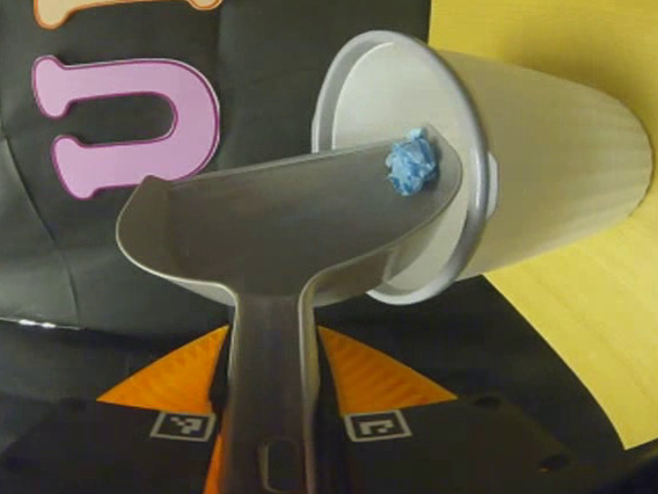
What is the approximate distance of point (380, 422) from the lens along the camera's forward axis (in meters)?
0.074

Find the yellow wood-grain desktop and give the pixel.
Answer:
(642, 6)

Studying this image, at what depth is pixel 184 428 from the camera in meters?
0.068

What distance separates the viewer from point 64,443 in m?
0.051

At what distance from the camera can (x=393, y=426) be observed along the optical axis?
73mm

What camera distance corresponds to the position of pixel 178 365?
0.102 meters

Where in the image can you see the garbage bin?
(536, 161)

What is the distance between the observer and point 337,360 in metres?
0.115

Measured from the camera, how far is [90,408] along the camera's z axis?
67 mm

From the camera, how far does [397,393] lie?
9.5 cm

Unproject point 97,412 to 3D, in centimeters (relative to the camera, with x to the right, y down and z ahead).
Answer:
(-5.1, 4.6, 6.6)

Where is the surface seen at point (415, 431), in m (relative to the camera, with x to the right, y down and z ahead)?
(0.020, 0.046, 0.070)
